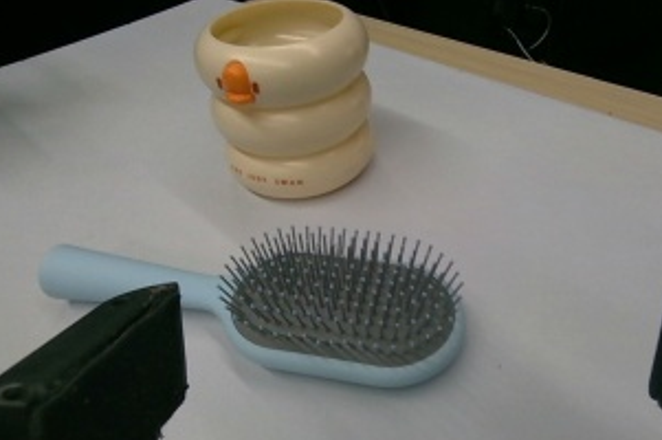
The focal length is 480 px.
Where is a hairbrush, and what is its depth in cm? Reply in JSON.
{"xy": [333, 300], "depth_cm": 22.0}
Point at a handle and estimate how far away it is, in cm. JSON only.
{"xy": [86, 276], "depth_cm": 25.5}
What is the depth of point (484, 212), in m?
0.30
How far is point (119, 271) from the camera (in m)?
0.25
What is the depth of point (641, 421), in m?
0.20
